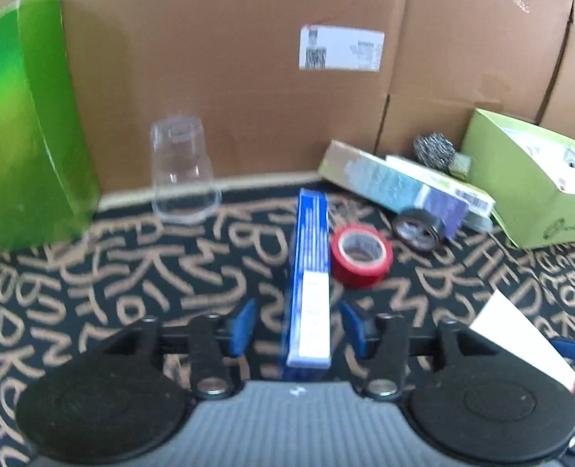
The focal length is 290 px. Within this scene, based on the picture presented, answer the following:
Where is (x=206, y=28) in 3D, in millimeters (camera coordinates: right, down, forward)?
(-65, -159, 178)

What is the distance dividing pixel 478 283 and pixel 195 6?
321 mm

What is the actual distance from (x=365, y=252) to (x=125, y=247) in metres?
0.188

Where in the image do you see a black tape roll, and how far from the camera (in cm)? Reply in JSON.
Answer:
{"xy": [419, 230], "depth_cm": 22.8}

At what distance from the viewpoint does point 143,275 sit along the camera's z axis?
19.2 cm

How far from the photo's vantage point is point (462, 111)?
28.8 centimetres

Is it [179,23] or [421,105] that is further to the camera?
[421,105]

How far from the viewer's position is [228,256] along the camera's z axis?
212 mm

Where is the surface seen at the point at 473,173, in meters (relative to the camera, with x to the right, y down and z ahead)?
(0.234, -0.076, 0.306)

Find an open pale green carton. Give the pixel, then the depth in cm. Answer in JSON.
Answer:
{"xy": [537, 183], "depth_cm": 20.2}

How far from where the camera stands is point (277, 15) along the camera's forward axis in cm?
18.3

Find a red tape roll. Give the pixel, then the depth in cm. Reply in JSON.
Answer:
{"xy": [360, 257], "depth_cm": 20.2}

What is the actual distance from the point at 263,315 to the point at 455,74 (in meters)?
0.315

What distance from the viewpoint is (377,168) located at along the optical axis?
9.88 inches

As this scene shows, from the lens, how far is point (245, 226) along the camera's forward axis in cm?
23.6

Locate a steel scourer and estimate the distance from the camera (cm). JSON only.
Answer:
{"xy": [434, 148], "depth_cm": 28.2}

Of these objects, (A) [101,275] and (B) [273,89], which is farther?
(B) [273,89]

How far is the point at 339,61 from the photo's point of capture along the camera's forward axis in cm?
22.3

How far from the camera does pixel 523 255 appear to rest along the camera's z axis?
0.230 meters

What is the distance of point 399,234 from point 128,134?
255mm

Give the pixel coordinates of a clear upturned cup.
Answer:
[182, 171]

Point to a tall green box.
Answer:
(28, 125)

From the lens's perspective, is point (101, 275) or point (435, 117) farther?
point (435, 117)
